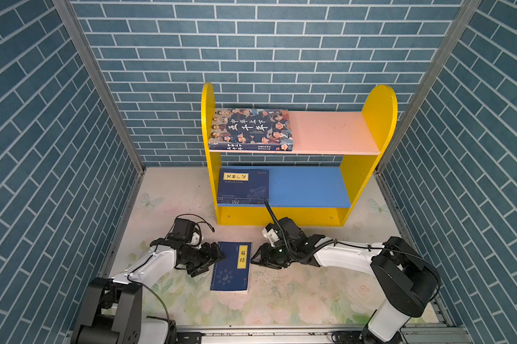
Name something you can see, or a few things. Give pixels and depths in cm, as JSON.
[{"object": "colourful cartoon history book", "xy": [232, 129], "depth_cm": 73.5}]
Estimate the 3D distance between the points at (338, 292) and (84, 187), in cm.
94.6
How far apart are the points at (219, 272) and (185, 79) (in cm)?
72.7
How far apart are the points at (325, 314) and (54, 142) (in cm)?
98.1
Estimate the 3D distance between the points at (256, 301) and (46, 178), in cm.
72.7
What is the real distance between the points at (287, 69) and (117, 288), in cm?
85.7
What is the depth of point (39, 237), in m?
0.67
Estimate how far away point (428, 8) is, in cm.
77.9
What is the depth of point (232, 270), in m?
0.90
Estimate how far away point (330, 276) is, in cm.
89.7
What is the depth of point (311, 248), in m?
0.66
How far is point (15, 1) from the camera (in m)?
0.62
